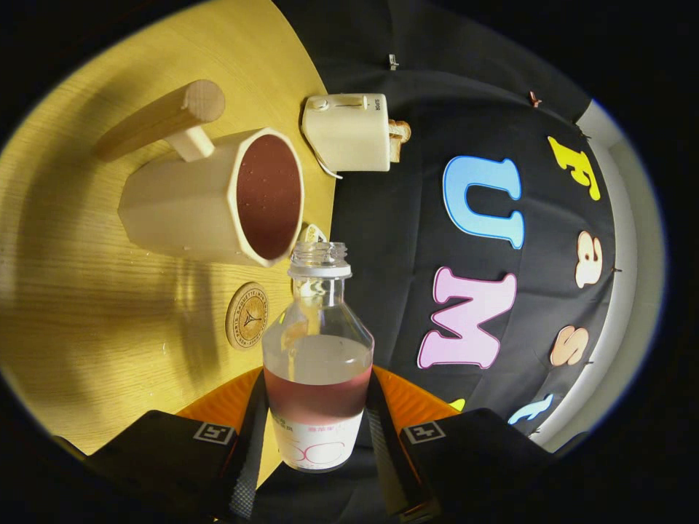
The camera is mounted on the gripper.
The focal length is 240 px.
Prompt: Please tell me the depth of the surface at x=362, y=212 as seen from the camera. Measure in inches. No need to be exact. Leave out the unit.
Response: 27

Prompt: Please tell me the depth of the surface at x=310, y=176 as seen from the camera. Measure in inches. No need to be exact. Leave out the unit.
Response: 19

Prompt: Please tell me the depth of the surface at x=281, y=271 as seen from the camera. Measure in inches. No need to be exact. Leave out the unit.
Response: 14

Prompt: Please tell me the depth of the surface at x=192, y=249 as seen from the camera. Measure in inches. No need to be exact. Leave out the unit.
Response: 4

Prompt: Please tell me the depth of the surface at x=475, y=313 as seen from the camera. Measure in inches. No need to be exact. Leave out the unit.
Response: 25

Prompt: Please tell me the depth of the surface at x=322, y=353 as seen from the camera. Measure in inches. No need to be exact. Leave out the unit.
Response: 4

